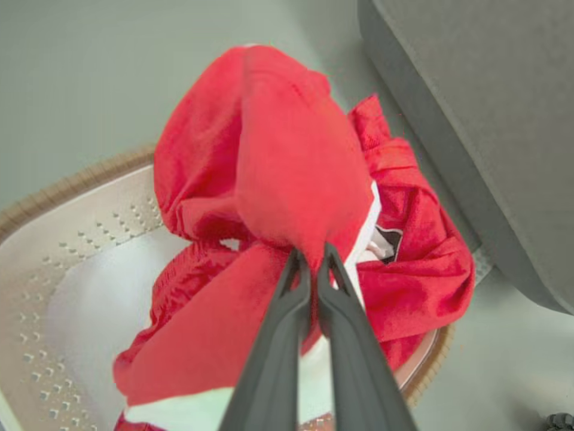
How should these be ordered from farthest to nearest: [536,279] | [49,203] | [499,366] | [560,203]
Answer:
1. [499,366]
2. [536,279]
3. [560,203]
4. [49,203]

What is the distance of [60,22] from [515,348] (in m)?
0.78

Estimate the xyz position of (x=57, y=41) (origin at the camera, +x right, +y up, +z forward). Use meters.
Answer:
(-0.276, 0.210, 0.364)

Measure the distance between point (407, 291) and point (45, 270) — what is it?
25.8cm

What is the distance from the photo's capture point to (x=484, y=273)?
432mm

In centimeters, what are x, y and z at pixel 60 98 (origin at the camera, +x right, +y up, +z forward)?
(-25.6, 13.3, 34.5)

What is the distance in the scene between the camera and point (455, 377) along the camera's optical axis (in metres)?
0.38

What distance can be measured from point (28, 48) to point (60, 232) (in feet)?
0.99

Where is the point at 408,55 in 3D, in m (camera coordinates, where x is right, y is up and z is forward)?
(0.157, 0.206, 0.370)

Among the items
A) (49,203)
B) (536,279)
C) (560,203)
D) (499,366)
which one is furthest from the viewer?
(499,366)

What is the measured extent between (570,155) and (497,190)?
8.5cm

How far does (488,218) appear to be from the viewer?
0.37 m

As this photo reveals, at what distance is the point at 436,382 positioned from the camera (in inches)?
14.38

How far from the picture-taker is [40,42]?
0.36 m

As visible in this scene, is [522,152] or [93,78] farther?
[93,78]

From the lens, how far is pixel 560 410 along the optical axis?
0.41 meters

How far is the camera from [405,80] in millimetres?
398

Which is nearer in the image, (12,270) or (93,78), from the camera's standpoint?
(12,270)

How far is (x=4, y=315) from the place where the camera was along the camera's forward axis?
0.17m

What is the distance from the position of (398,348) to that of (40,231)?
25.6 centimetres

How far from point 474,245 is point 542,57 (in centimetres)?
27.9

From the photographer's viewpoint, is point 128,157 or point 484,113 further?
point 484,113

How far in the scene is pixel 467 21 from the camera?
296 millimetres
